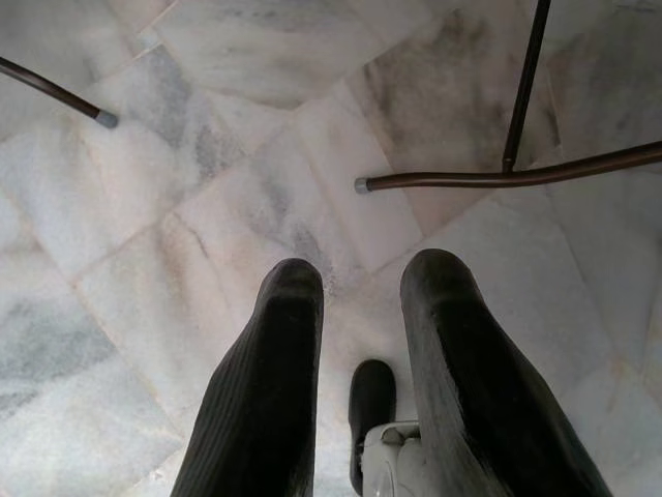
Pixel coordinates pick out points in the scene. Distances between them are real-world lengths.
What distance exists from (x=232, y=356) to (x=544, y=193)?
74.3 centimetres

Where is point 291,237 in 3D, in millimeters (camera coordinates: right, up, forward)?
(-70, 17, 699)

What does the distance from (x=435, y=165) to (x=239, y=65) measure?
385 mm

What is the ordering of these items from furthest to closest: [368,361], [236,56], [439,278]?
1. [236,56]
2. [368,361]
3. [439,278]

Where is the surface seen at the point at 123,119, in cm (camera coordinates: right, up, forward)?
(-36.3, 22.1, 73.3)

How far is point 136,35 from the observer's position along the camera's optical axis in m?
0.760

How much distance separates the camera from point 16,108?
0.734 m

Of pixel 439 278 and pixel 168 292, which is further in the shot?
pixel 168 292

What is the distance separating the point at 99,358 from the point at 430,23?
2.629ft

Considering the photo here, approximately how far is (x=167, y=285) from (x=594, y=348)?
693 mm

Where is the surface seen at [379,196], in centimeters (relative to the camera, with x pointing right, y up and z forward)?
(7.4, 8.6, 70.9)

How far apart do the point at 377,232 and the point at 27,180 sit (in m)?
0.592

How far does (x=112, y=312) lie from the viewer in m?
0.684

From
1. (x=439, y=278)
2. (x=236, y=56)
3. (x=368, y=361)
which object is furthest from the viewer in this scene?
(x=236, y=56)

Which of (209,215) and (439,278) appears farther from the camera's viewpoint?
(209,215)

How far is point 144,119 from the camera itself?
0.733 meters

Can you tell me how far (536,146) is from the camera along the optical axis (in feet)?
2.375

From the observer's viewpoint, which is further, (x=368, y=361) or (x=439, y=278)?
(x=368, y=361)

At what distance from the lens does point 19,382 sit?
67.0cm

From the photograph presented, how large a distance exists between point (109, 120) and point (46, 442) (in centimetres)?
52.6

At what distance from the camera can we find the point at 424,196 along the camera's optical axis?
0.708 meters

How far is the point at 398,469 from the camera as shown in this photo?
0.363 metres

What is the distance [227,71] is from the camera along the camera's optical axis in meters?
0.747
